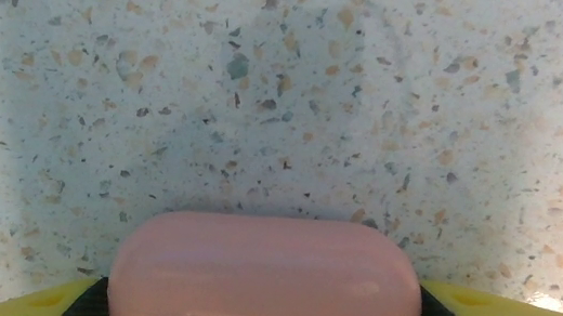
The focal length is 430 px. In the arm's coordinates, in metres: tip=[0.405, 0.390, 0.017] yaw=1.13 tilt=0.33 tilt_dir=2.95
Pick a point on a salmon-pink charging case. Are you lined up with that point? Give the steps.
Salmon-pink charging case: pixel (233, 306)
Where the gripper would land: (256, 300)
Offset right in the picture: about -0.003 m
Offset up in the picture: about 0.007 m
Picture right, in the arm's axes = (cos(yaw), sin(yaw)) = (cos(1.13), sin(1.13)) = (0.427, 0.904)
Picture up, in the arm's axes = (-sin(yaw), cos(yaw)) = (-0.904, 0.427)
Move = offset right * picture right + offset up * picture up = -0.003 * (0.427, 0.904) + 0.007 * (-0.904, 0.427) = (-0.008, 0.000) m
Target = tip + move = (0.405, 0.390) + (-0.008, 0.000) = (0.397, 0.390) m
Length of the move = sqrt((-0.008)^2 + 0.000^2) = 0.008 m
Lined up (within 0.02 m)? 0.008 < 0.02, so yes
